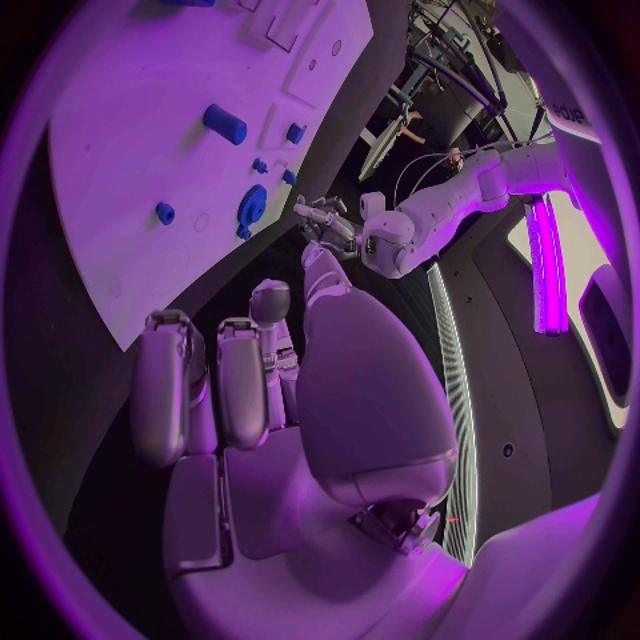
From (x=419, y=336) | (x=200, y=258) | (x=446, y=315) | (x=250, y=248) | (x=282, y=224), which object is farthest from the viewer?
(x=446, y=315)

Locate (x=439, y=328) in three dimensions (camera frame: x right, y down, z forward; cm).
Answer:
(175.2, 10.7, 219.1)

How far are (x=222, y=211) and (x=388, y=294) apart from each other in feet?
5.119

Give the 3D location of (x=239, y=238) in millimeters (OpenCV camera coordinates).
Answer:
(-143, -122, 307)

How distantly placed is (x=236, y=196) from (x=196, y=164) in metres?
0.098

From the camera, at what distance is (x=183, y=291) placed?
0.754 ft

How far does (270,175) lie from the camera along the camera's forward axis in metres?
0.261

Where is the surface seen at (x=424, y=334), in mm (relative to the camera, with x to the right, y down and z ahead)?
(1205, 130, 1770)

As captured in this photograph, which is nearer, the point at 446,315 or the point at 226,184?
the point at 226,184

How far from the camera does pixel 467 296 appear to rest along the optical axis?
1962 mm

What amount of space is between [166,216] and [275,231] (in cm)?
41.1

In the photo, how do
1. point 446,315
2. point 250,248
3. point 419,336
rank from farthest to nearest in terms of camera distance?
point 446,315 > point 419,336 > point 250,248

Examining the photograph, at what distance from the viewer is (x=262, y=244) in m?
0.457

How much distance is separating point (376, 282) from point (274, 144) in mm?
1438

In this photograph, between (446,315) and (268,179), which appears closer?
(268,179)

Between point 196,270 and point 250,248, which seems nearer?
point 196,270

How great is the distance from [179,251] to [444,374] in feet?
8.031

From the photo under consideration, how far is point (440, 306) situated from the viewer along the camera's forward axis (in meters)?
2.340

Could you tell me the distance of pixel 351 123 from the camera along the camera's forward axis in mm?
410

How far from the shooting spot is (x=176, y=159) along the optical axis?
0.101 m

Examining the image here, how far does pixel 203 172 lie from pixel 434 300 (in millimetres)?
3104

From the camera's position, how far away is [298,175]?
371mm

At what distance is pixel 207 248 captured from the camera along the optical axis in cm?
23.1
